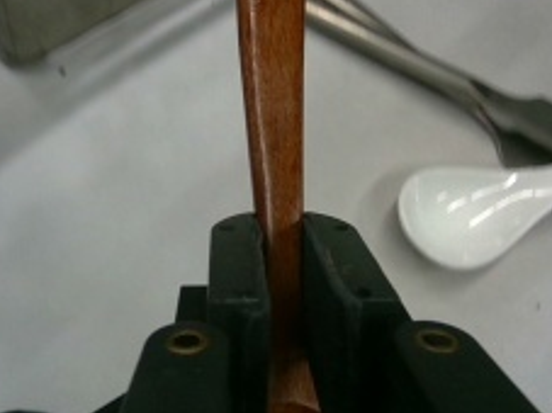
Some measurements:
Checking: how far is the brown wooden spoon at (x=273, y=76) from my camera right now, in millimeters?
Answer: Roughly 91 mm.
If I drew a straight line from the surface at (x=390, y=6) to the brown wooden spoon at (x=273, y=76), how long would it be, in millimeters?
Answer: It's about 195 mm.
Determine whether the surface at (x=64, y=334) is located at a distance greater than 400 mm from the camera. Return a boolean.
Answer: false
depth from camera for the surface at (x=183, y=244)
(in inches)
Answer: Around 7.4 in.
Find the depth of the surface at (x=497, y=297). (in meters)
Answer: The surface at (x=497, y=297) sits about 0.220 m away.
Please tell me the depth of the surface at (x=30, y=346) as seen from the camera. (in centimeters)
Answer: It's roughly 15.9 cm from the lens.
